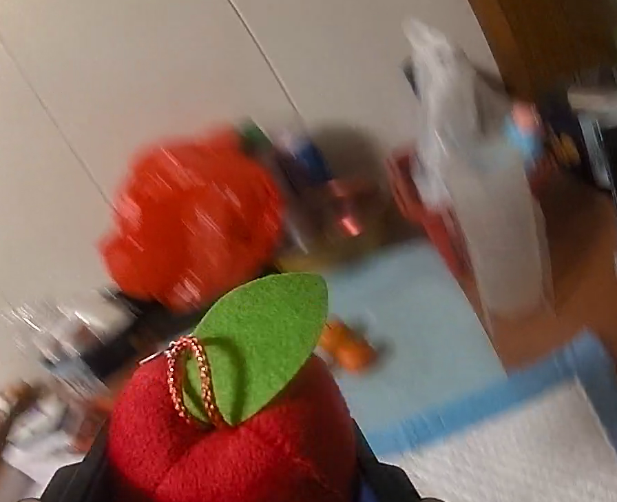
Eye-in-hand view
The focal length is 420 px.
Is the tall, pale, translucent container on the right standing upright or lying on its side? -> It is standing upright.
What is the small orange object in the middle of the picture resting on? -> The small orange object is resting on a light blue surface.
Distance of the surface at (252, 365) from camera < 8 inches? -> yes
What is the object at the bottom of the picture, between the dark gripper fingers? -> A red plush apple
What is the Euclidean distance between the red felt-leafed apple plush at (235, 471) and the surface at (109, 460)? Use a full sentence. -> The distance from the red felt-leafed apple plush at (235, 471) to the surface at (109, 460) is 1.3 inches.
